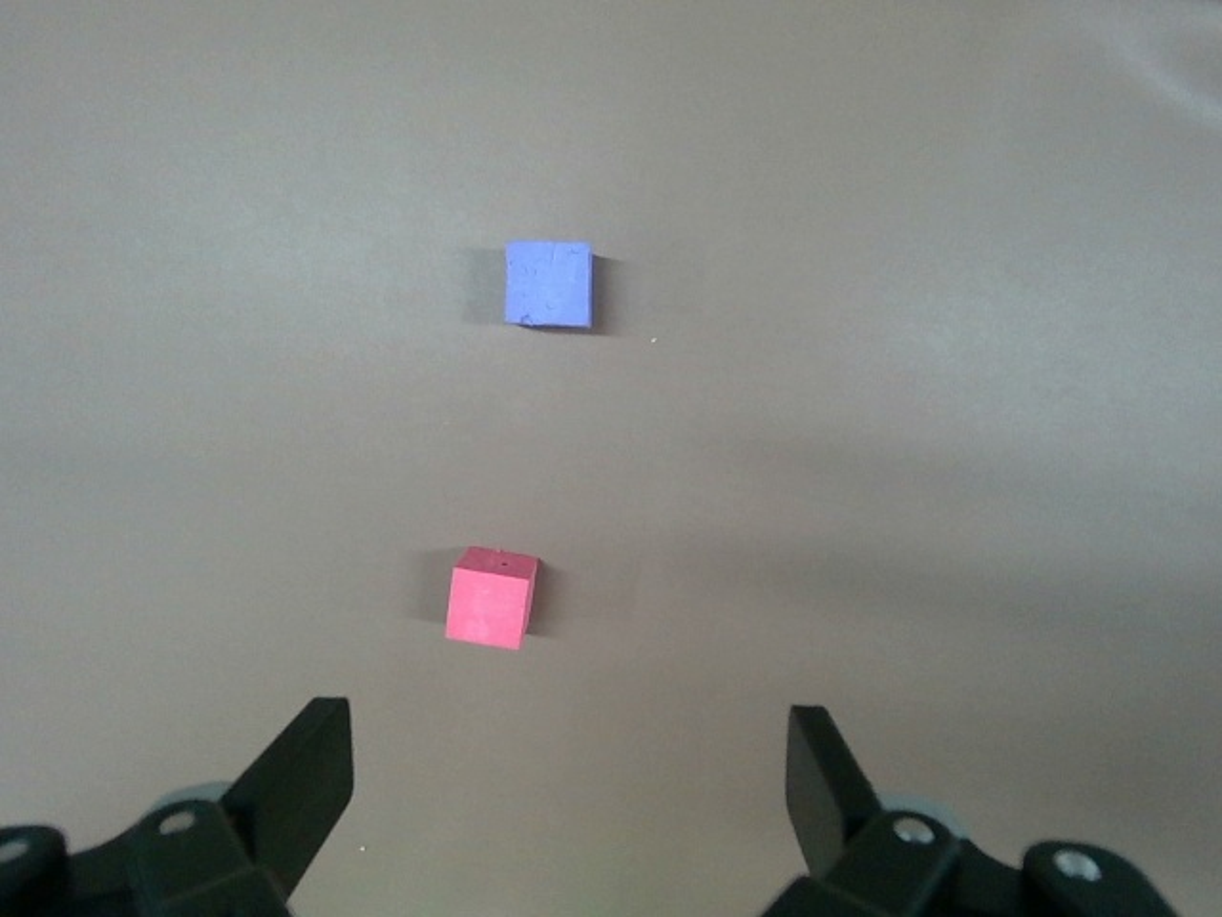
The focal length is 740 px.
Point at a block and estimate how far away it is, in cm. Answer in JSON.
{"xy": [493, 581], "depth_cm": 57.6}
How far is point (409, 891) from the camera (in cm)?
68.5
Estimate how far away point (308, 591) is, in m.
0.64
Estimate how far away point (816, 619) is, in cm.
63.7
